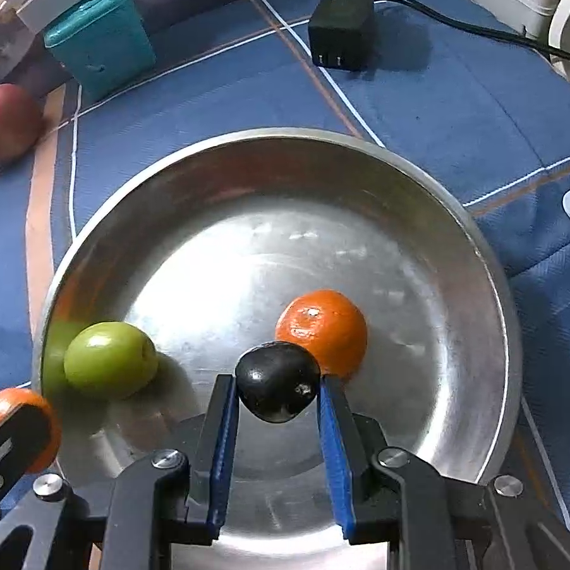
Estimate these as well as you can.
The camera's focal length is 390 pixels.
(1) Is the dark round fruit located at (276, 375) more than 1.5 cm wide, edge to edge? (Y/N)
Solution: Y
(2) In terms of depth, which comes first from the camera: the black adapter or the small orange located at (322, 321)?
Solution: The small orange
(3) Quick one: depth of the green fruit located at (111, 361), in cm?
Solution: About 17.0 cm
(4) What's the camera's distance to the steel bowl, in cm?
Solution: About 21.9 cm
